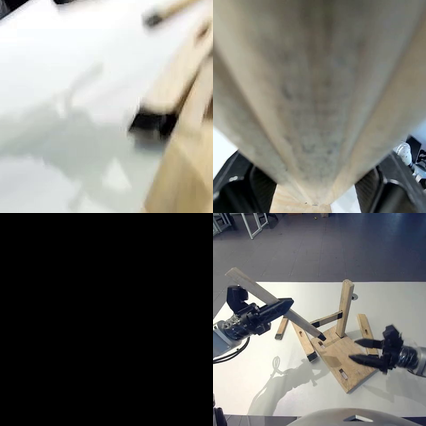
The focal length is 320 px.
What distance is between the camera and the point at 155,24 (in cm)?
43.2

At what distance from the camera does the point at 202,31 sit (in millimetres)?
339

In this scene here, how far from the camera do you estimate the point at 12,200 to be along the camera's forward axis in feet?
1.088

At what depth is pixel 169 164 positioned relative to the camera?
24.2 cm

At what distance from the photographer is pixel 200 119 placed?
10.11 inches

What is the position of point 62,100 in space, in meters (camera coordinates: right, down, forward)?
(-0.057, -0.008, 0.411)

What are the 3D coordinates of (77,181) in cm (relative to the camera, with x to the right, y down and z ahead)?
(-2.8, 7.2, 31.0)

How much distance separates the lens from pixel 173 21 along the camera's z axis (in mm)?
417

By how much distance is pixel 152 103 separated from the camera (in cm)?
29.9

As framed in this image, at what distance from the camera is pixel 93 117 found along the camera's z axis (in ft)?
1.191

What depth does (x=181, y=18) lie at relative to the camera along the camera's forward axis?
1.360 feet
